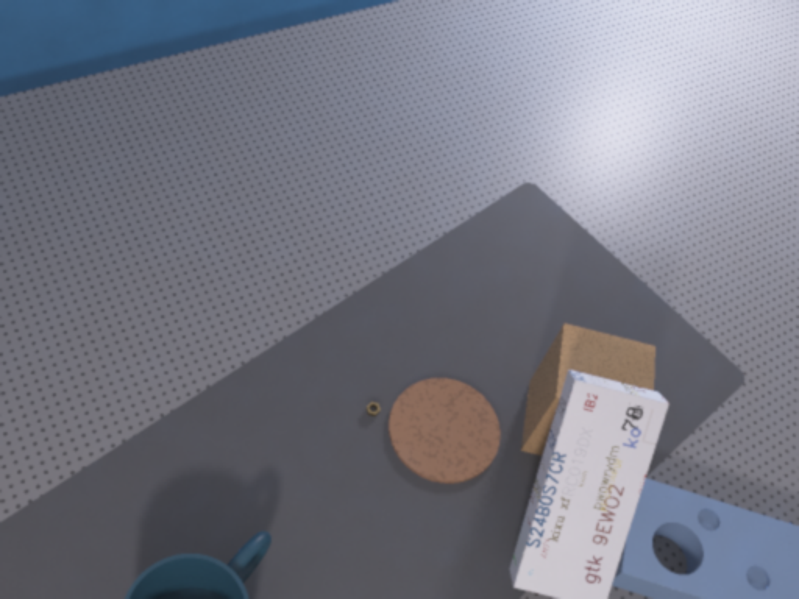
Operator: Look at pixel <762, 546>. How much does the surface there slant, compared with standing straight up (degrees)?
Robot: 90 deg
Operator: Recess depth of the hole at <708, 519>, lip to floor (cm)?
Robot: 0.4 cm
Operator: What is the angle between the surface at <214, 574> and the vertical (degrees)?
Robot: 1 deg
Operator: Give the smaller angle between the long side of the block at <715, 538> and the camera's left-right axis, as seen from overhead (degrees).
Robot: 15 deg
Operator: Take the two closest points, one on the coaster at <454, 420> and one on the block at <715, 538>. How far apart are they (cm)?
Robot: 10.1 cm
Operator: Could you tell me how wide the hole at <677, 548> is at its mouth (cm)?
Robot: 3.9 cm
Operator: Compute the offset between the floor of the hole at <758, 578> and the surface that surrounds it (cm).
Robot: 0.4 cm
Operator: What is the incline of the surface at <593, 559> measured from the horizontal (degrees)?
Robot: 44 deg
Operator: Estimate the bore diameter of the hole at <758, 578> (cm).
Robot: 1.8 cm
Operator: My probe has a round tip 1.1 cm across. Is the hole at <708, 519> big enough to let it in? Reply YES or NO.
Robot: YES
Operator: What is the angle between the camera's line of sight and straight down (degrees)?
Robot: 34 deg
